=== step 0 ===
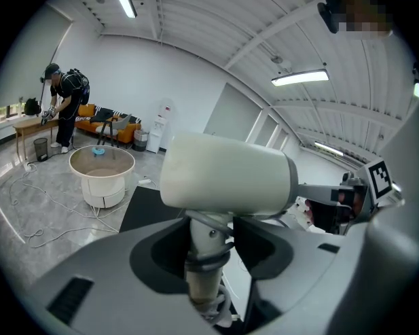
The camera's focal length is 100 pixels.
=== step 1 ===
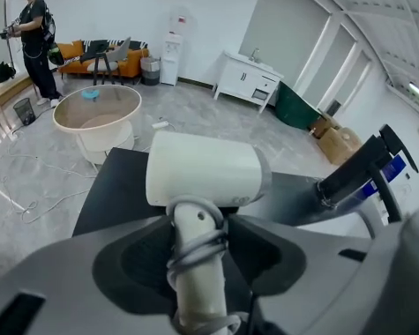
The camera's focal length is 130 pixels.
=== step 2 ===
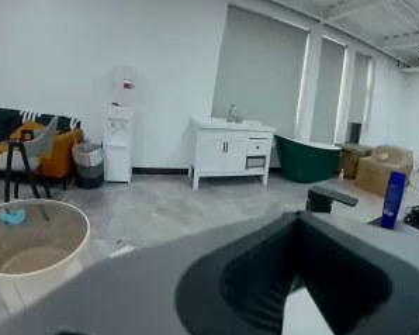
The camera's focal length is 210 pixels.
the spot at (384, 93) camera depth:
3.29 m
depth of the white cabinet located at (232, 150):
2.54 m
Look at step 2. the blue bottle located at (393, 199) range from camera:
0.49 m
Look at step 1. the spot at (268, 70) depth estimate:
1.68 m
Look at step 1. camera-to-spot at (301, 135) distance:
2.24 m
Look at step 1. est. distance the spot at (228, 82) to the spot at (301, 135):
1.68 m
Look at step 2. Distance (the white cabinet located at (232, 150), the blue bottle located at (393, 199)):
2.09 m
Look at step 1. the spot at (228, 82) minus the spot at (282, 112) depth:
-0.40 m
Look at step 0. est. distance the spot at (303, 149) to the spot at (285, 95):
3.20 m
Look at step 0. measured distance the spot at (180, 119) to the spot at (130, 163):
1.86 m
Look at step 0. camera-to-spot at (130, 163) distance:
0.86 m
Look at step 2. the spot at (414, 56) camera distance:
2.74 m
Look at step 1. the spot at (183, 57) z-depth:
1.77 m
